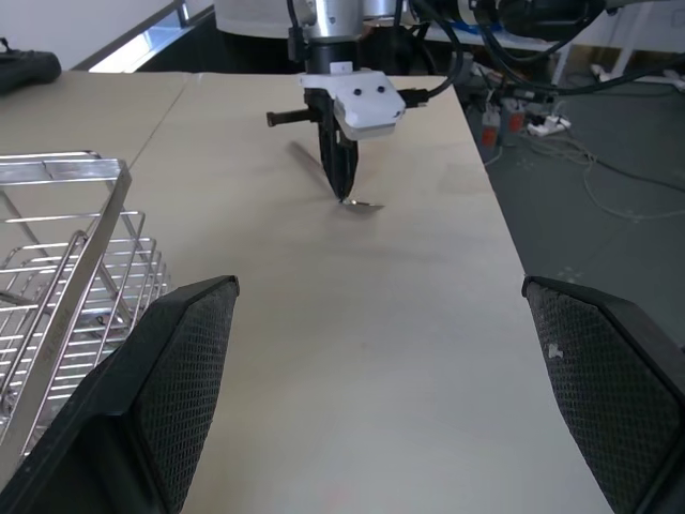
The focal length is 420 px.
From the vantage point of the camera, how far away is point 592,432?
75 mm

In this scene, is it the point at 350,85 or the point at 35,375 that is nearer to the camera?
the point at 35,375

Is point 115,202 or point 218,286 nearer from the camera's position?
point 218,286

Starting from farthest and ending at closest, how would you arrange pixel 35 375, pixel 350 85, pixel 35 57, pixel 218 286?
pixel 35 57 → pixel 350 85 → pixel 35 375 → pixel 218 286

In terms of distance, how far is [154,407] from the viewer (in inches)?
2.41

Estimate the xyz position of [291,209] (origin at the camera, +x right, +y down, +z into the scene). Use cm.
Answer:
(-5.1, -4.5, 40.8)

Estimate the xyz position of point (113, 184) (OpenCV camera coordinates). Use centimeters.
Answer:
(-12.1, -3.8, 22.1)

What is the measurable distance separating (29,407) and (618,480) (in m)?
0.161

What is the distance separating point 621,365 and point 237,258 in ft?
1.059

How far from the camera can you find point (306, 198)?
42.0 cm

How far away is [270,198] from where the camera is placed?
1.380 feet

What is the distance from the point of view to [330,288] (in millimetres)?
336

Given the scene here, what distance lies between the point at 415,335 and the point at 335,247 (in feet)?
0.363

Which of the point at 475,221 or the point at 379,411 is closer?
the point at 379,411

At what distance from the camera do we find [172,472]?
0.066m

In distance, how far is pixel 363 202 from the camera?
1.349ft

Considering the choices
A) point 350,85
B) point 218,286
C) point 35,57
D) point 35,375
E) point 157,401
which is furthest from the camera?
point 35,57

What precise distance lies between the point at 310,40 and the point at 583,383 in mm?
331

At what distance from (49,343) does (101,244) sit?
0.187ft

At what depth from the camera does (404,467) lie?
0.775 ft

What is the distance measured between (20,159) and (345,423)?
0.224 metres

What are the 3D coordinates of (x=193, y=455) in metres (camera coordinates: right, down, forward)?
(-0.026, 0.035, 0.073)

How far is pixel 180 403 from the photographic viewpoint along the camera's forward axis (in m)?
0.069
